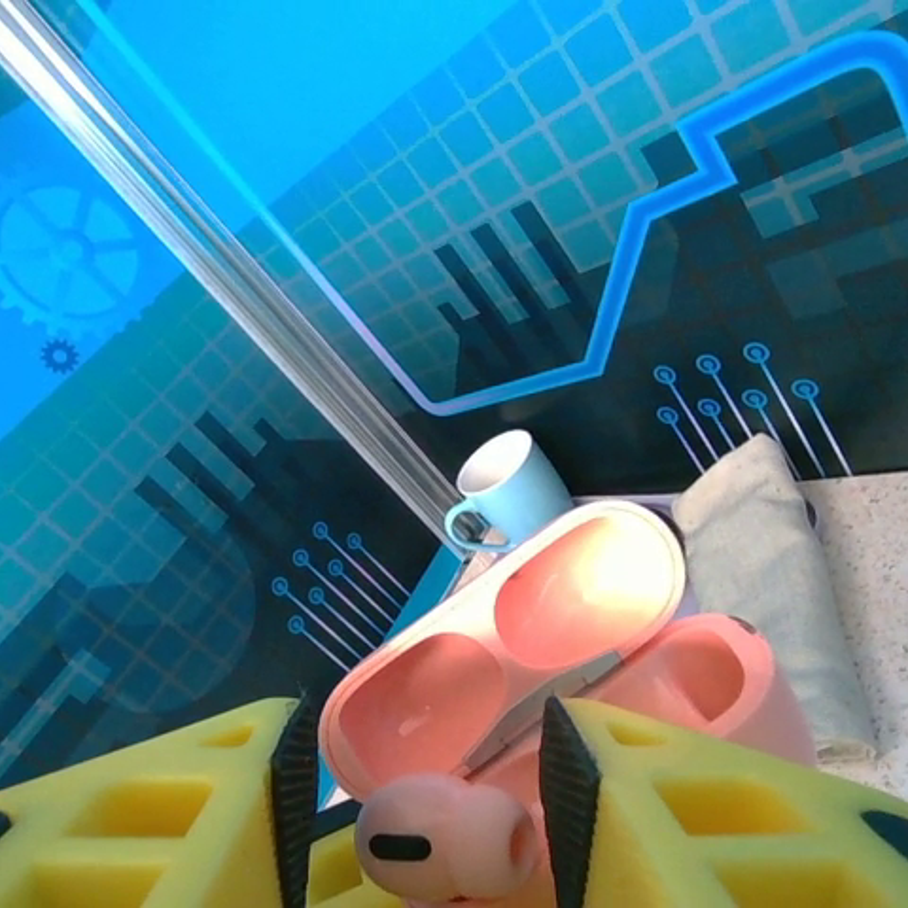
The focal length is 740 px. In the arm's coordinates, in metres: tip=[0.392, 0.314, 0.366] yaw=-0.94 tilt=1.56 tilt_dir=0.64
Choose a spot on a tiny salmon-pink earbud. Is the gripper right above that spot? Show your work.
Tiny salmon-pink earbud: at (447, 842)
Spot straight below the gripper: (461, 766)
Gap right in the picture ≈ -0.004 m
Gap up in the picture ≈ -0.008 m
Picture right, in the arm's axes = (cos(yaw), sin(yaw)) = (cos(-0.94), sin(-0.94)) = (0.590, -0.808)
Picture up, in the arm's axes = (-sin(yaw), cos(yaw)) = (0.808, 0.590)
Move = gap right · picture right + gap up · picture up = -0.004 · (0.590, -0.808) + (-0.008) · (0.808, 0.590) = (-0.009, -0.001) m
New position = tip + move = (0.392, 0.314) + (-0.009, -0.001) = (0.383, 0.313) m
Length of the move = √((-0.009)² + (-0.001)²) = 0.009 m
Lined up (within 0.02 m)? 0.009 < 0.02, so yes
